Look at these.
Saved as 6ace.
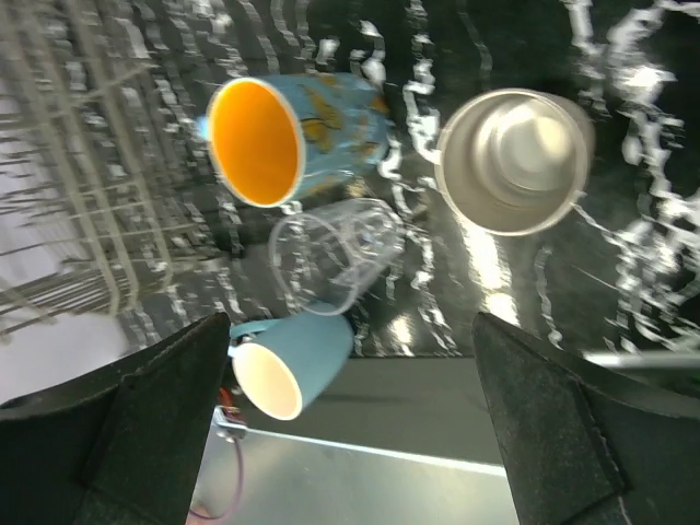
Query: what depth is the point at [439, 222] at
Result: 35.5 cm
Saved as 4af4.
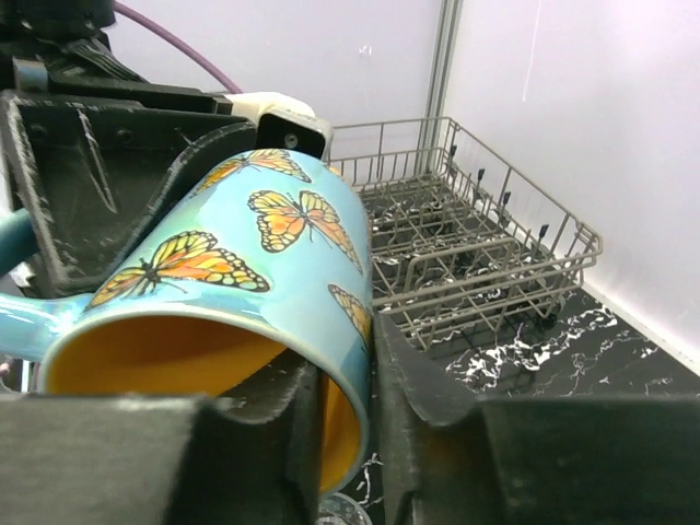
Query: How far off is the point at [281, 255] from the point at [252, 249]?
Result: 0.8 cm
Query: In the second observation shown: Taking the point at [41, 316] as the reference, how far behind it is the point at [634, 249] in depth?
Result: 55.8 cm
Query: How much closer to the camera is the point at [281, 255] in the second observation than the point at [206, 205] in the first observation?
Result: 40.3 cm
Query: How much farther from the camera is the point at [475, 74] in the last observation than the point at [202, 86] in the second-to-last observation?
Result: 41.1 cm
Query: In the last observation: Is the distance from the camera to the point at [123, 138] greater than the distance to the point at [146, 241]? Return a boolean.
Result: true
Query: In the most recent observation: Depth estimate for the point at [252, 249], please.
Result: 11.6 cm
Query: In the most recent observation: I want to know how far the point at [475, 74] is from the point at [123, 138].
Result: 83.7 cm
